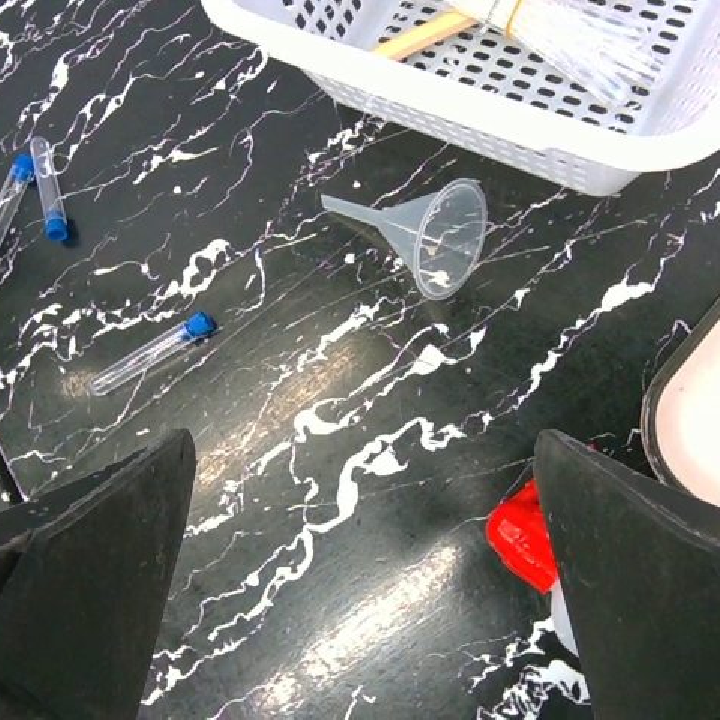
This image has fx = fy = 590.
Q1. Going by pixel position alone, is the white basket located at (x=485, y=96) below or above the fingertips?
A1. above

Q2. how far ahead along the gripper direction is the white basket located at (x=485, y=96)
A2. about 15.9 cm

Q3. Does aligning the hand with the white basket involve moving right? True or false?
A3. true

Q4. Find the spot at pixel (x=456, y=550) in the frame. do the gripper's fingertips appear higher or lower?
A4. higher

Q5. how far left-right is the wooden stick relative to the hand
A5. right 2.4 cm

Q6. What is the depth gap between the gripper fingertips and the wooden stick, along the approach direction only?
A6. about 29.6 cm

